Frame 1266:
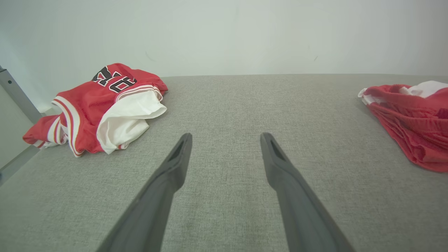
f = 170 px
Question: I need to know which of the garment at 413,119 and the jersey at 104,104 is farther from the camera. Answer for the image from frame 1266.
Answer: The jersey

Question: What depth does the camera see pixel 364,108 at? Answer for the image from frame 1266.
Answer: Approx. 27.0 cm

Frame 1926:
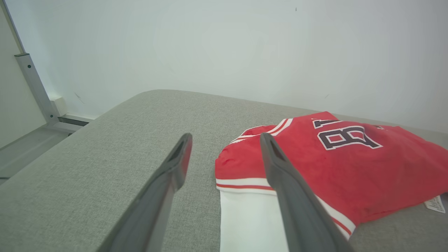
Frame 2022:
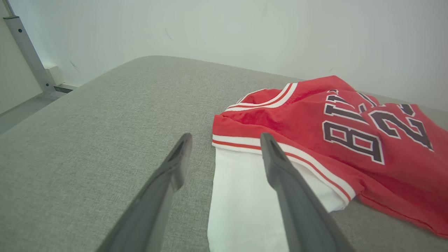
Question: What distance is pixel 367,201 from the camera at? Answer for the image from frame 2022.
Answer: Approx. 17.4 cm

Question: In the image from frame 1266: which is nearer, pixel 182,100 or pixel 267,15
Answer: Pixel 182,100

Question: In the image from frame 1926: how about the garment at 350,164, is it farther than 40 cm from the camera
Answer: No

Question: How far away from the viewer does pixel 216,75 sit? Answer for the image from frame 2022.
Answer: Approx. 36.3 cm

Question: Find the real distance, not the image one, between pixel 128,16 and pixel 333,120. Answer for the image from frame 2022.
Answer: Approx. 72.0 cm

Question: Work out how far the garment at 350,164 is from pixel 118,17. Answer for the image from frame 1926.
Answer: Approx. 78.3 cm

